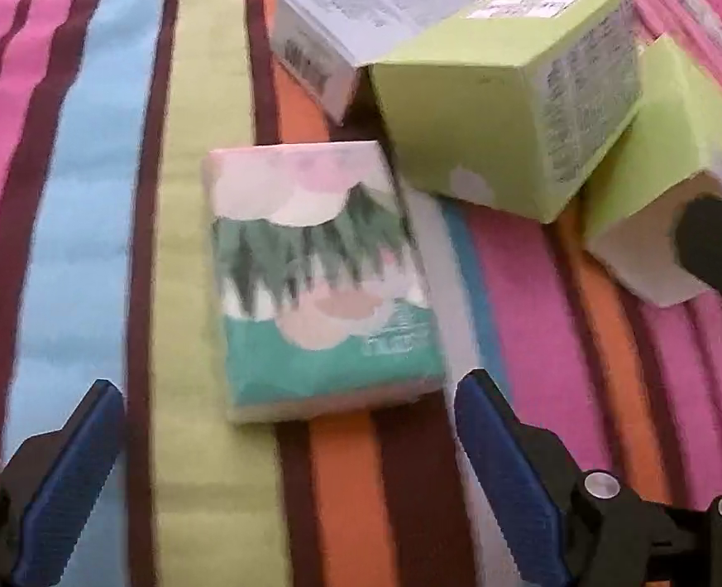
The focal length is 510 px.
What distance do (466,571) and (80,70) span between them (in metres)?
0.209

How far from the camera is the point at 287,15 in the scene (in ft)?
0.525

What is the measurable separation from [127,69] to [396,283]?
13.0 cm

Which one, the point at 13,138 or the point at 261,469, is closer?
the point at 261,469

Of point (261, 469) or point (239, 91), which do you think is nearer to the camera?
point (261, 469)

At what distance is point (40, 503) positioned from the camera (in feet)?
0.215

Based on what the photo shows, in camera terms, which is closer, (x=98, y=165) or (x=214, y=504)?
(x=214, y=504)

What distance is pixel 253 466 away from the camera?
116 mm

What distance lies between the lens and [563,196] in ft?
0.455

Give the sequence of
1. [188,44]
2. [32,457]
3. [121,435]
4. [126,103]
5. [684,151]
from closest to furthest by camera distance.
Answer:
[32,457] → [121,435] → [684,151] → [126,103] → [188,44]

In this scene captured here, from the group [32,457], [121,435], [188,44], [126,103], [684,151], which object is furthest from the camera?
[188,44]

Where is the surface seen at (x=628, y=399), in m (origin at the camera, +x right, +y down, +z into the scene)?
(0.091, 0.036, 0.153)

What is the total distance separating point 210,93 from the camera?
0.166m

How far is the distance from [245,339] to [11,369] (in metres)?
0.065

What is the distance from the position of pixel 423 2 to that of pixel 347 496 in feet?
0.565

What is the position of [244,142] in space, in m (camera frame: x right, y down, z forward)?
(-0.038, -0.050, 0.159)

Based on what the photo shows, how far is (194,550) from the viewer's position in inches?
4.07

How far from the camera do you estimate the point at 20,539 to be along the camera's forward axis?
0.058 metres

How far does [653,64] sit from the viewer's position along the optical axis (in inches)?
6.31

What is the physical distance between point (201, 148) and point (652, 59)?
176 mm

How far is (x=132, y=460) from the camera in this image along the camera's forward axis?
0.356 feet

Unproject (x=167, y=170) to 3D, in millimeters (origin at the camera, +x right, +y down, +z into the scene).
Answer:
(-60, -38, 147)

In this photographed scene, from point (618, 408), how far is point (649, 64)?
0.128 m
